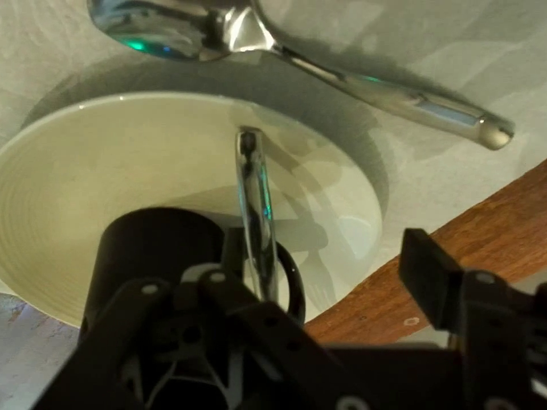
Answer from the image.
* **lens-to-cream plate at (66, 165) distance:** 0.195 m
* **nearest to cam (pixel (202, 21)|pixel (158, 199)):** pixel (202, 21)
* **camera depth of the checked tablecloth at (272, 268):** can't see any checked tablecloth
